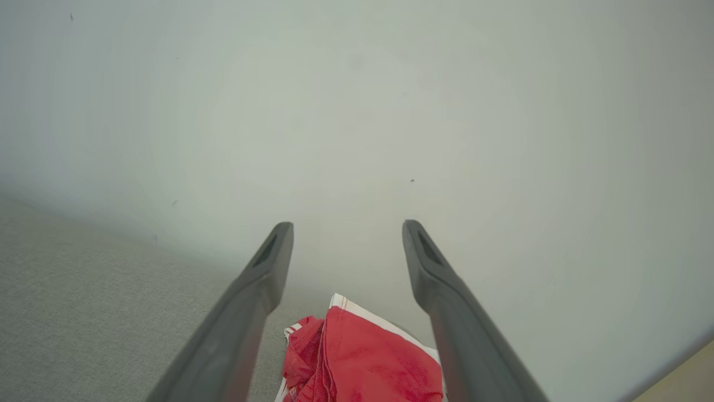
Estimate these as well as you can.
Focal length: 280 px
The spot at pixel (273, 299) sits 8.9 cm from the camera.
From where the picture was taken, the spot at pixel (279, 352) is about 32.5 cm away.
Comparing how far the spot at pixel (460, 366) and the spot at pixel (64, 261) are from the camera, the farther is the spot at pixel (64, 261).
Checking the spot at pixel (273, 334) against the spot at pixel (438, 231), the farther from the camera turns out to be the spot at pixel (438, 231).
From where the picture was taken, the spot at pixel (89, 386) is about 21.8 cm away.
